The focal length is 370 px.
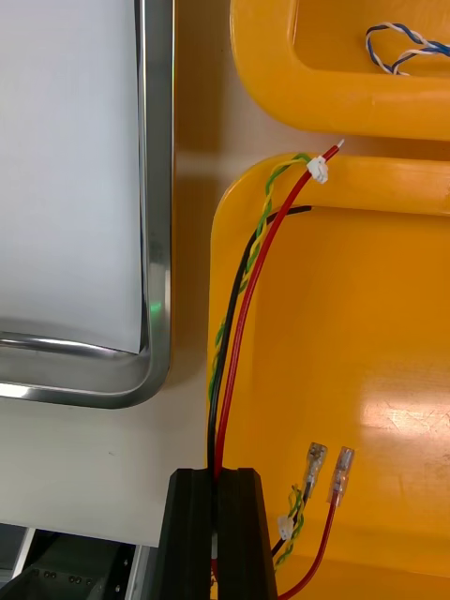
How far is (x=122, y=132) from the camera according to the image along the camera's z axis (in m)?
0.17

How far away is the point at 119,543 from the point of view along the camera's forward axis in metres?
0.56

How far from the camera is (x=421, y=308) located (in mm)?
191

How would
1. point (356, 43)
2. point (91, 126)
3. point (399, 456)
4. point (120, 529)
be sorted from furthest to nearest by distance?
point (120, 529)
point (399, 456)
point (91, 126)
point (356, 43)

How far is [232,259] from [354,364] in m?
0.12

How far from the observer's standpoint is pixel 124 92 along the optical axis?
16.2 centimetres

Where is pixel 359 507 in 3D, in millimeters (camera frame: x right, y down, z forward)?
(97, 142, 251)

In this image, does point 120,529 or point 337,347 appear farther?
point 120,529

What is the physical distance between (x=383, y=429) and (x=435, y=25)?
0.667 ft

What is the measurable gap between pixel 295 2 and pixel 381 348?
16.5 cm

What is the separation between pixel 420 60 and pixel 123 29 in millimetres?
122

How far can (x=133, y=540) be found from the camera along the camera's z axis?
29.6 cm

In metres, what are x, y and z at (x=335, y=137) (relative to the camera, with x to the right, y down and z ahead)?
(0.053, -0.073, 0.165)

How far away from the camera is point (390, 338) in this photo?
0.20 metres

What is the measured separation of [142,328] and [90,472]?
0.14 metres

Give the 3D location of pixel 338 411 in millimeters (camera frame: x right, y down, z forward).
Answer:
(73, 67, 221)

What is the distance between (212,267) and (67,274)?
0.11m

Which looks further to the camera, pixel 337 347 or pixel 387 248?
pixel 337 347

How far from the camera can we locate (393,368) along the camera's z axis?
0.677 feet

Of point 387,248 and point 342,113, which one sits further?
point 387,248

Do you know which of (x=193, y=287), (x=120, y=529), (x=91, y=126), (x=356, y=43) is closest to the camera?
(x=356, y=43)

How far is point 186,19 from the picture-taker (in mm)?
154

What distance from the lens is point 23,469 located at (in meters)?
0.28
